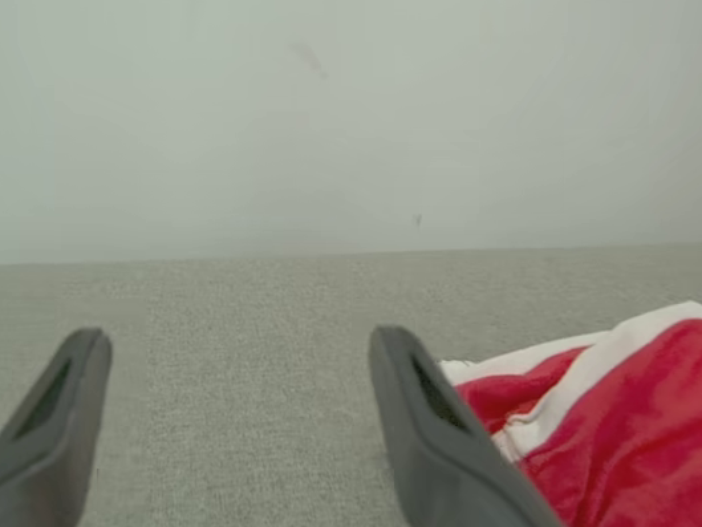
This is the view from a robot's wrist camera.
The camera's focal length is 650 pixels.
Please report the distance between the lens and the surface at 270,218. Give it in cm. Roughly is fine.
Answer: 69
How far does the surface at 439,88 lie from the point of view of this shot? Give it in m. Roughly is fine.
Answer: 0.67
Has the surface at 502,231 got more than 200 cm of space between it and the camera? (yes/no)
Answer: no
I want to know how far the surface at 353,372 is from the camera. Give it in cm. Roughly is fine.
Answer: 32
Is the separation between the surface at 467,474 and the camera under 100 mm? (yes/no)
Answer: yes
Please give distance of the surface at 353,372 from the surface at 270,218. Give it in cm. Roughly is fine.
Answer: 39
